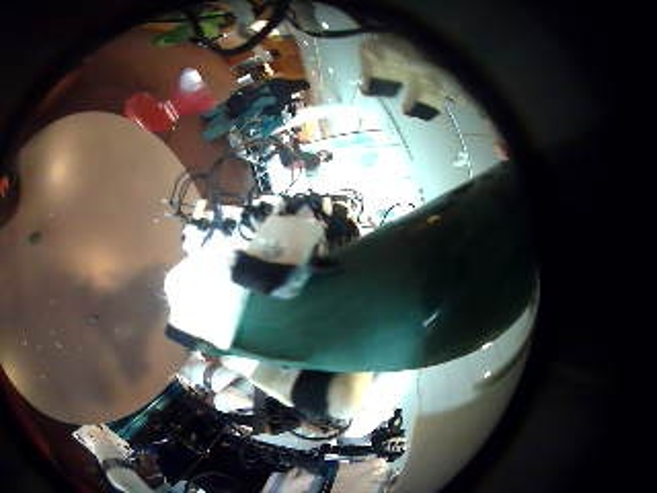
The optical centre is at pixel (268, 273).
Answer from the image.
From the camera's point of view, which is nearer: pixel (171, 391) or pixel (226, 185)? Pixel (171, 391).
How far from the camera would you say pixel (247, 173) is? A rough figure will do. 2.5 m.
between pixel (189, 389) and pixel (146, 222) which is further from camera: Pixel (189, 389).
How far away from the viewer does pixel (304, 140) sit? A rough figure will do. 2.5 m.
